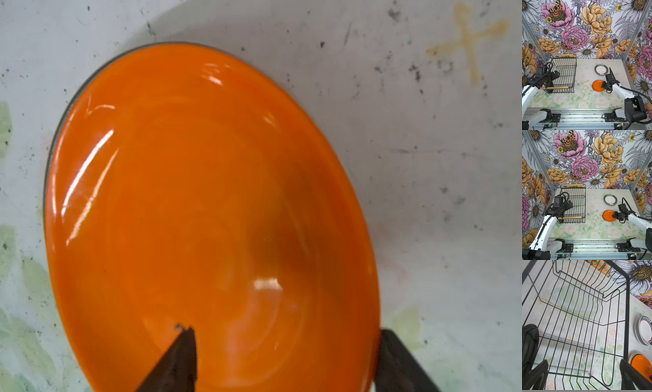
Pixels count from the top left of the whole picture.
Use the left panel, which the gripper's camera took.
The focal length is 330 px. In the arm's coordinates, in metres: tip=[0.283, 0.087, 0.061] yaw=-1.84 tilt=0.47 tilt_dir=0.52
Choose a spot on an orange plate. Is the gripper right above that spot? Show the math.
Orange plate: at (205, 206)
Spot straight below the gripper: (311, 286)
Gap right in the image ~ -0.050 m
Gap up in the image ~ 0.024 m
Image right, in the arm's axes = (cos(yaw), sin(yaw)) = (cos(-1.84), sin(-1.84)) = (-0.266, -0.964)
Image up, in the arm's axes = (-sin(yaw), cos(yaw)) = (0.964, -0.266)
Move = gap right * image right + gap up * image up = -0.050 * (-0.266, -0.964) + 0.024 * (0.964, -0.266) = (0.036, 0.042) m
Goal = tip + move = (0.283, 0.087) + (0.036, 0.042) = (0.319, 0.129) m
Length of the move = sqrt(0.036**2 + 0.042**2) = 0.055 m
Lined up (within 0.02 m)? 0.055 >= 0.02, so no
